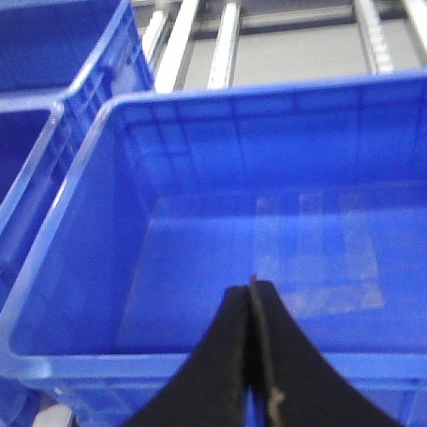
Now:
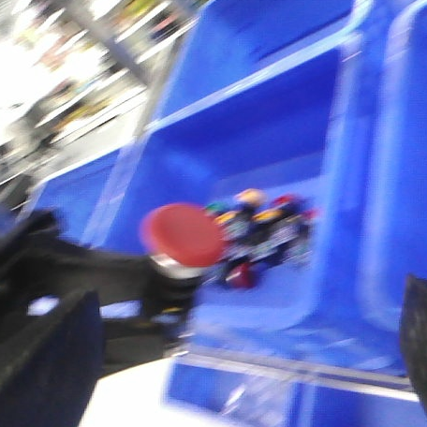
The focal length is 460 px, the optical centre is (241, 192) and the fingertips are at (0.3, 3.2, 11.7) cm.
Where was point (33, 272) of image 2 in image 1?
out of view
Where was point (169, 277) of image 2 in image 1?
out of view
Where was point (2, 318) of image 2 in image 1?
out of view
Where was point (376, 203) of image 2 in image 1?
[31, 258]
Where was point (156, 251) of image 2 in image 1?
out of view
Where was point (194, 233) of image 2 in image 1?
out of view
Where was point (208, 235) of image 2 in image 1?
out of view
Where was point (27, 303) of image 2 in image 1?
out of view
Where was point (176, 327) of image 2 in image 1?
out of view
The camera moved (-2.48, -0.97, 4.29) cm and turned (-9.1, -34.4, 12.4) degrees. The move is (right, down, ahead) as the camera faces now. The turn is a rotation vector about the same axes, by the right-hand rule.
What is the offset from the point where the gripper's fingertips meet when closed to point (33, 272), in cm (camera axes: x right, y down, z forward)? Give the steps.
Same point in image 1: out of view, so can't triangulate
Depth by eye ≈ 24.0 cm
Right of the camera = (x - centre x) × depth / focal length = (33 - 241) × 24.0 / 460 = -10.9 cm
Down from the camera = (y - centre y) × depth / focal length = (272 - 192) × 24.0 / 460 = 4.2 cm
From the fingertips = (right, down, depth) - fingertips = (-10.9, 4.2, 24.0) - (0.3, 3.2, 11.7) = (-11.2, 1.0, 12.3) cm
Is that point where the fingertips would close? no
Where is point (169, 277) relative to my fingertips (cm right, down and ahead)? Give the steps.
Same point in image 1: out of view, so can't triangulate
Depth by eye ≈ 20.2 cm
Right of the camera = (x - centre x) × depth / focal length = (169 - 241) × 20.2 / 460 = -3.2 cm
Down from the camera = (y - centre y) × depth / focal length = (277 - 192) × 20.2 / 460 = 3.7 cm
From the fingertips = (right, down, depth) - fingertips = (-3.2, 3.7, 20.2) - (0.3, 3.2, 11.7) = (-3.5, 0.5, 8.5) cm
Is that point where the fingertips would close? no
